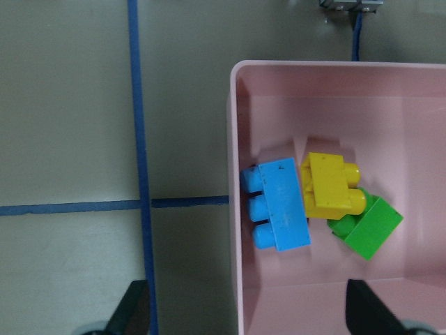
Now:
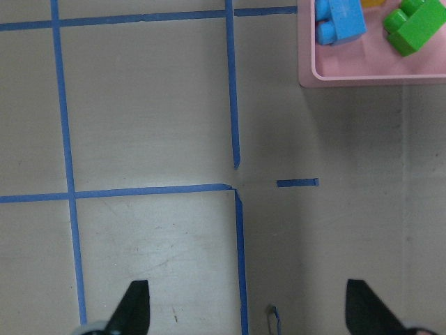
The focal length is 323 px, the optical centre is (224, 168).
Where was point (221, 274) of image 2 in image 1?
out of view
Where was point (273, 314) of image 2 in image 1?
out of view
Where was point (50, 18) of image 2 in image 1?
out of view
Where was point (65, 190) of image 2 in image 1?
out of view
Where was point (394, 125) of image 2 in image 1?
hidden
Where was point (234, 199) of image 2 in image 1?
out of view
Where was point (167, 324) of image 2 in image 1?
out of view
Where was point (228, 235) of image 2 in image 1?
out of view
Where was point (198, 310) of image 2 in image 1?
out of view
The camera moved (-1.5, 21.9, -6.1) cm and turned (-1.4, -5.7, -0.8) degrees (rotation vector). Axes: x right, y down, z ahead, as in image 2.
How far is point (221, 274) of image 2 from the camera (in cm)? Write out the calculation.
In image 1: out of view, so can't triangulate
Depth ≈ 47.4 cm
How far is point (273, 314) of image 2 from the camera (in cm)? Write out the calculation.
In image 1: out of view, so can't triangulate
Depth ≈ 47.9 cm
